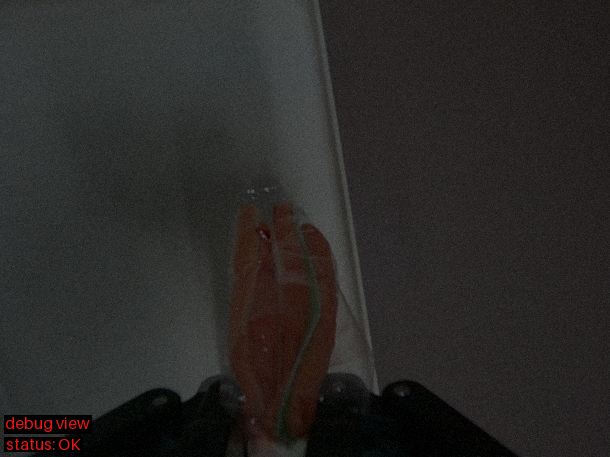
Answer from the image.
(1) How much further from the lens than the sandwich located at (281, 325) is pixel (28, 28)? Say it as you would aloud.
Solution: ten centimetres
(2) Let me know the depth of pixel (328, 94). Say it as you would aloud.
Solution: twenty-four centimetres
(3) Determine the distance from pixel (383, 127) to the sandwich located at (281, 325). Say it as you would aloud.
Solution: seventeen centimetres
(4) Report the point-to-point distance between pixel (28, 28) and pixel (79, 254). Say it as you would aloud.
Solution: fourteen centimetres
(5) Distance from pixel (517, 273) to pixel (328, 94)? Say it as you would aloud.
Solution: nineteen centimetres
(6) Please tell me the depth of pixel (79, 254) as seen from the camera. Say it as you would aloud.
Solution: twenty-four centimetres
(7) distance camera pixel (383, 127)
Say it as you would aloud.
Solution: twenty-four centimetres
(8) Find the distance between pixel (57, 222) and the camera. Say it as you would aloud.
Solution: twenty-four centimetres
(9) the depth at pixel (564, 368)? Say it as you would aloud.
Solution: twenty-eight centimetres
